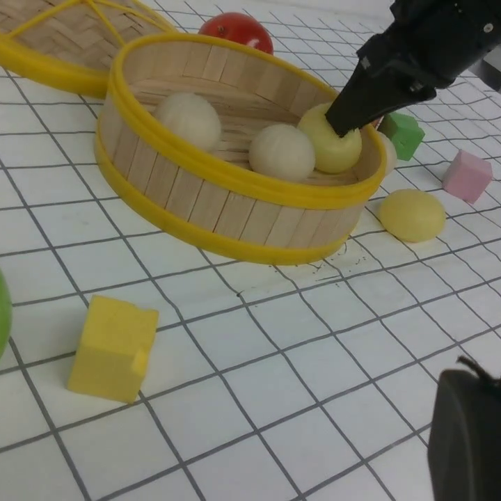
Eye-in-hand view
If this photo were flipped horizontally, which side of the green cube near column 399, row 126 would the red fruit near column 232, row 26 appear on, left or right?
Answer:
right
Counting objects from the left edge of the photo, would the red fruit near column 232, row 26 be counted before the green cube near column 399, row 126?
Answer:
yes
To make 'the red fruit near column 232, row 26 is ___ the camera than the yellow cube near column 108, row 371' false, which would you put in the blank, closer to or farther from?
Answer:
closer to
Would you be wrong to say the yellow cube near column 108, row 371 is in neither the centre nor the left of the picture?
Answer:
yes
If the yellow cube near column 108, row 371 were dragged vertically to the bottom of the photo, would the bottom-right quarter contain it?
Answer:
no
